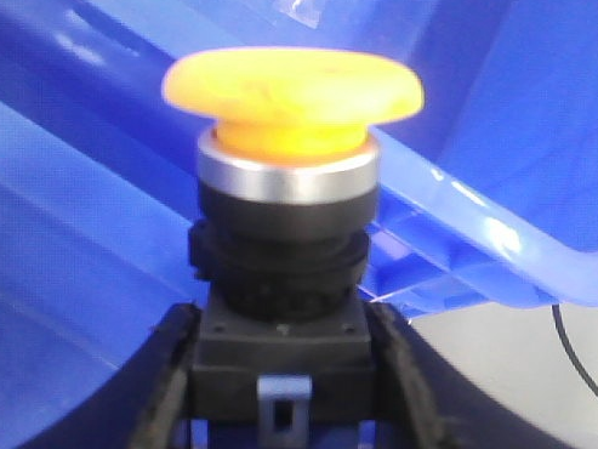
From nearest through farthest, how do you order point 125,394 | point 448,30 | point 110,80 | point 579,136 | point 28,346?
1. point 125,394
2. point 110,80
3. point 579,136
4. point 28,346
5. point 448,30

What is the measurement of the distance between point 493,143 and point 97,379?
207mm

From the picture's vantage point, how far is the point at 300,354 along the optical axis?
100 mm

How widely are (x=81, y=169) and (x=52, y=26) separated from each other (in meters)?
0.049

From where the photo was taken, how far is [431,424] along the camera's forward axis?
7.8 cm

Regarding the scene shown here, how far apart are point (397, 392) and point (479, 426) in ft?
0.058

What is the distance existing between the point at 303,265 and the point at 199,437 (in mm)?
36

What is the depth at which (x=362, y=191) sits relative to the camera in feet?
0.320

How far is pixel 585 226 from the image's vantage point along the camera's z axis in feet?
0.607

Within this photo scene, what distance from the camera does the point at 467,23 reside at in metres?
0.381

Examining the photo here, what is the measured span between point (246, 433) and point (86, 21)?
0.108 metres

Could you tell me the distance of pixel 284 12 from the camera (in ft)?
1.132

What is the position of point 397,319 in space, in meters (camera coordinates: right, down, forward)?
(0.018, 0.018, 0.112)

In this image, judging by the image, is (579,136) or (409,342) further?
(579,136)

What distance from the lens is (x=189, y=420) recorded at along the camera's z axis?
10.0 centimetres

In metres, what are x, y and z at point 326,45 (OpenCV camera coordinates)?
(0.016, -0.104, 0.346)

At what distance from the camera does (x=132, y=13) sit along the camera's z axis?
0.460 ft

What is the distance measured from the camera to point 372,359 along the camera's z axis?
10.4cm

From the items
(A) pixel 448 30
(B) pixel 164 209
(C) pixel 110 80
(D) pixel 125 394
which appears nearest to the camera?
(D) pixel 125 394

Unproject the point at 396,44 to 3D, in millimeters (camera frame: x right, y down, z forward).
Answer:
(58, -109, 362)

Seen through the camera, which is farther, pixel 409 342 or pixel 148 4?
pixel 148 4

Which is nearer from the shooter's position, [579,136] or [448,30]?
[579,136]
